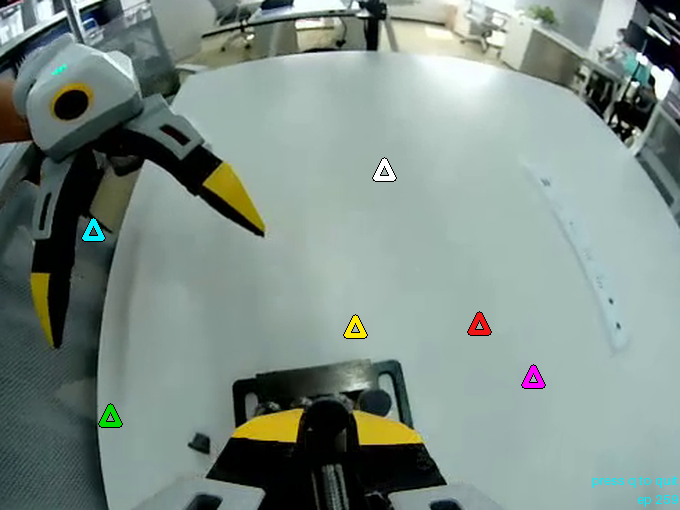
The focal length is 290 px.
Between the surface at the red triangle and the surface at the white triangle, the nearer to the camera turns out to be the surface at the red triangle.
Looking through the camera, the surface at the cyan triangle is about 27 centimeters away.
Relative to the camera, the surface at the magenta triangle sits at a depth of 22 centimeters.
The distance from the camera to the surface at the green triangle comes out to 18 centimeters.
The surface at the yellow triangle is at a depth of 25 centimeters.
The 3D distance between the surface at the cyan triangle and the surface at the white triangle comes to 37 centimeters.
